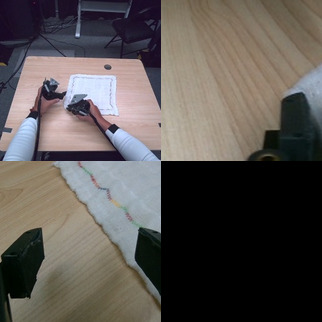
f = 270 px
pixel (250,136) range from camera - 11.2 cm
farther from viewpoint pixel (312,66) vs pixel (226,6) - pixel (226,6)
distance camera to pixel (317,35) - 13.7 cm
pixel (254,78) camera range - 12.7 cm
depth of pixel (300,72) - 12.6 cm
